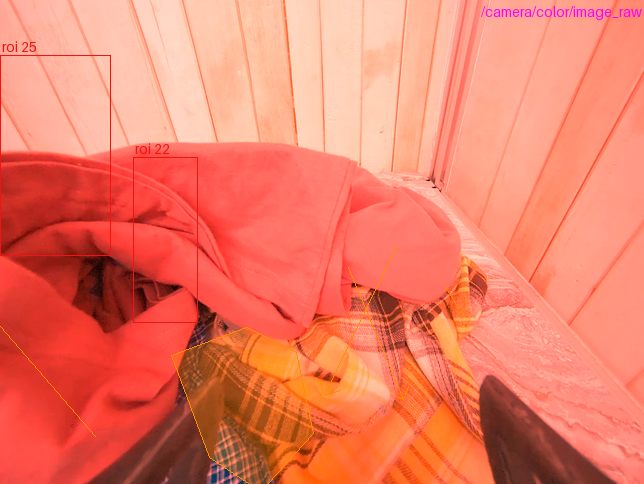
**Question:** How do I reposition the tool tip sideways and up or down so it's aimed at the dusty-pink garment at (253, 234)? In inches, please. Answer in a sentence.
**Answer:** To face the dusty-pink garment at (253, 234) head-on, the hand should translate 2.5 inches to the left and 0.4 inches up.

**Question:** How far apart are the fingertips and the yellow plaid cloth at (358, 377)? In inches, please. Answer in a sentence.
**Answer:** The yellow plaid cloth at (358, 377) sits 2.8 inches from the gripper's fingertips.

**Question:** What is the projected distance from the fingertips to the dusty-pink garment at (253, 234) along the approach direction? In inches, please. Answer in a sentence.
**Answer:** Projected onto the approach axis, the distance from the fingertips to the dusty-pink garment at (253, 234) comes to 3.7 inches.

